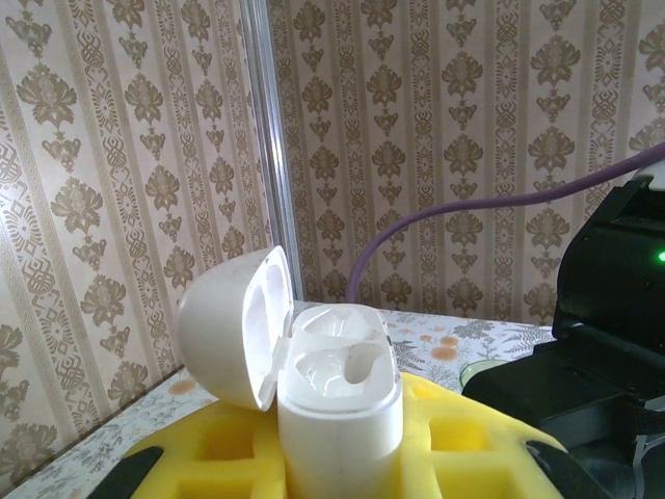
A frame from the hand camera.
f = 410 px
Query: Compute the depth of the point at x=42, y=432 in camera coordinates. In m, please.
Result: That's 0.496 m.
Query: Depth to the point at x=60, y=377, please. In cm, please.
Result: Roughly 51.5 cm.
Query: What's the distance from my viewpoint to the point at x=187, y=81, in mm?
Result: That's 685 mm.
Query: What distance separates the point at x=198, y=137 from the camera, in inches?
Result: About 28.1 in from the camera.
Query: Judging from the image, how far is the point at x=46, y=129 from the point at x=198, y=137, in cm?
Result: Approximately 25.4 cm.
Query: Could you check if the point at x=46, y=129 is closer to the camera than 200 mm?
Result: No.
